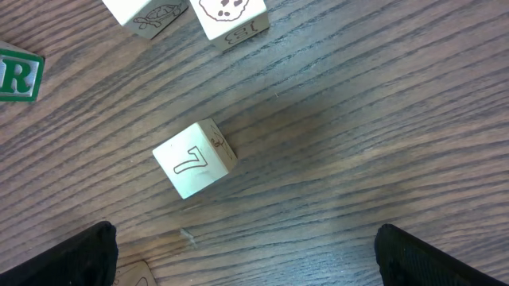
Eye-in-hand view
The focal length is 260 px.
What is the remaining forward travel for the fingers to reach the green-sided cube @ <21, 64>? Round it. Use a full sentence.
The forward distance from the fingertips along the approach axis to the green-sided cube @ <21, 64> is 3 inches.
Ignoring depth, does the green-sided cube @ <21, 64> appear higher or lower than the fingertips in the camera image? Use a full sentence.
In the camera image, the green-sided cube @ <21, 64> appears higher than the fingertips.
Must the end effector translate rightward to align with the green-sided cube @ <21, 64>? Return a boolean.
False
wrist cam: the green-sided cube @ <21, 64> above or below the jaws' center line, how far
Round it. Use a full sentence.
The up/down offset of the green-sided cube @ <21, 64> from the tool axis, in the gripper frame, is 2 inches up.
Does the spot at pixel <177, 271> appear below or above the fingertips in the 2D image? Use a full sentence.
The spot at pixel <177, 271> appears below the fingertips in the 2D image.
